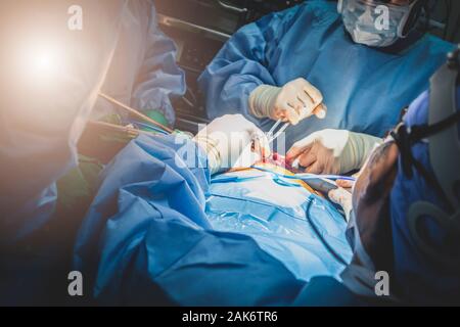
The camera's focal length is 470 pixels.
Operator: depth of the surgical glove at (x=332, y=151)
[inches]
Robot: 45.3 inches
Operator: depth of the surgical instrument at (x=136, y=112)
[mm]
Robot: 1051 millimetres
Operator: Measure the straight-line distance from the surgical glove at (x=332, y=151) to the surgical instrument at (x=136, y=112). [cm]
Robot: 47.5 centimetres
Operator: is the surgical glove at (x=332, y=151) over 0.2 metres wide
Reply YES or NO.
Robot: NO
